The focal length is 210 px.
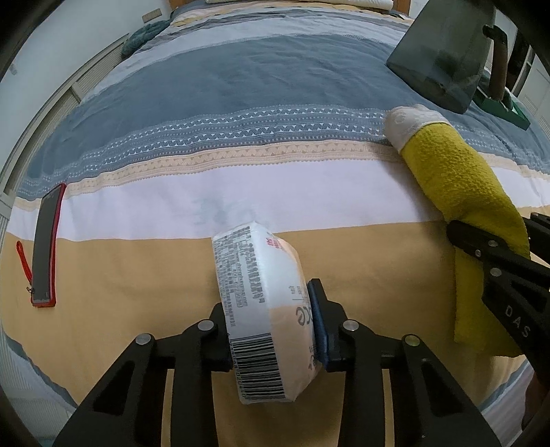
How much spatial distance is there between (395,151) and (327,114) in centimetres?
6.6

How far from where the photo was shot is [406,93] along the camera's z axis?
176 mm

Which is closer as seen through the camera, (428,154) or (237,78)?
(428,154)

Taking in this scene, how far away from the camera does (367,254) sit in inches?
4.55

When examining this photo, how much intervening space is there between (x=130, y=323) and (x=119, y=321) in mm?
12

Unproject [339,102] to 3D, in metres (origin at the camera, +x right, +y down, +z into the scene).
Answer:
(0.060, -0.125, 0.168)

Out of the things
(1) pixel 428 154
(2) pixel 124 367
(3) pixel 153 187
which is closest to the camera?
(2) pixel 124 367

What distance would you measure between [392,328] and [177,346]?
4.39 inches

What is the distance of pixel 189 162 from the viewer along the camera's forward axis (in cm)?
15.0

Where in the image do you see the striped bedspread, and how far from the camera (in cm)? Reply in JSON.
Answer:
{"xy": [206, 102], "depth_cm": 17.9}

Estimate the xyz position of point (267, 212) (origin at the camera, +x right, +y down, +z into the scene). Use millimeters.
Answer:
(-5, -13, 130)

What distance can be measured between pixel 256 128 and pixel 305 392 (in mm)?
186

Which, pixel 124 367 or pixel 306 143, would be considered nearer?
pixel 124 367

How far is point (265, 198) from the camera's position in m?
0.133

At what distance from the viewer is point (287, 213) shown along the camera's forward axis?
0.128m

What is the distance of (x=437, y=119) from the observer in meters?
0.100

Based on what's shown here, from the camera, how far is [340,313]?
0.087 meters

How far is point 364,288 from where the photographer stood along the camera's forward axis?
0.110m
